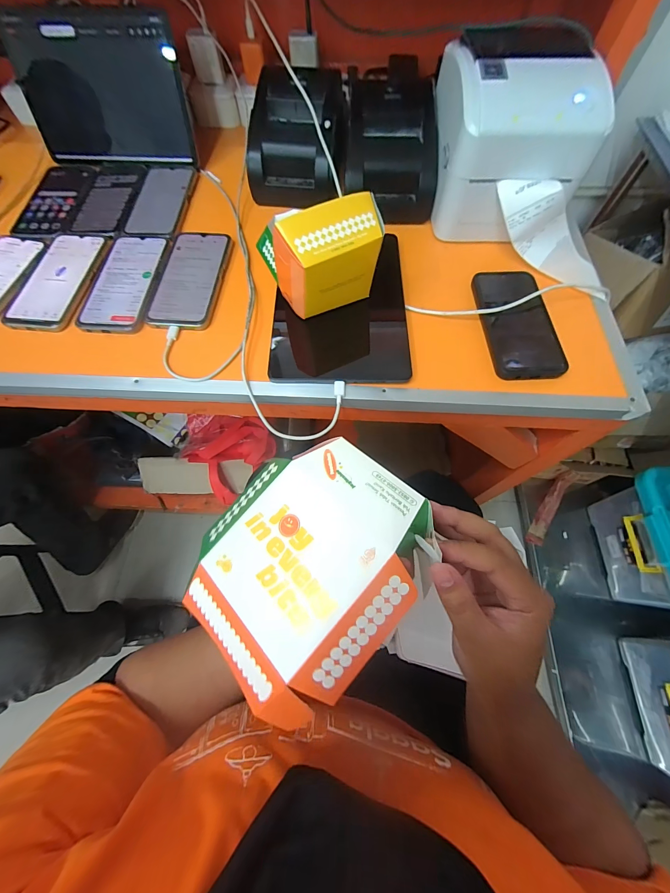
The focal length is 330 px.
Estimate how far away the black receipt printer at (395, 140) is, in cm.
47.8
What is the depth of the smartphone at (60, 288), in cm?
44.9
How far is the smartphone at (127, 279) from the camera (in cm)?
44.4
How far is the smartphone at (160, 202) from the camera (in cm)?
50.8
